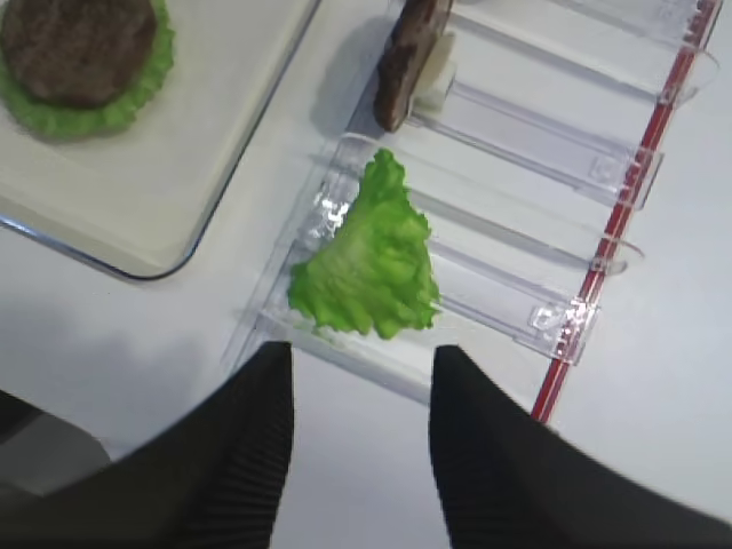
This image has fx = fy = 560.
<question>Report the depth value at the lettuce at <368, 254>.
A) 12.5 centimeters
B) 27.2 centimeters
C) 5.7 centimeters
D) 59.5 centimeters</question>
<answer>B)</answer>
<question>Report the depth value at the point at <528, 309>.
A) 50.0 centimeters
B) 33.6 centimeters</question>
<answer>B)</answer>
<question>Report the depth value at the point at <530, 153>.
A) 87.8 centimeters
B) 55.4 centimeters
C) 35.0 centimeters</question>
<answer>C)</answer>
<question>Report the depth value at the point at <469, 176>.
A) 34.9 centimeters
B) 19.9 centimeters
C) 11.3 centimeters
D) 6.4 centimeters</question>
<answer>A)</answer>
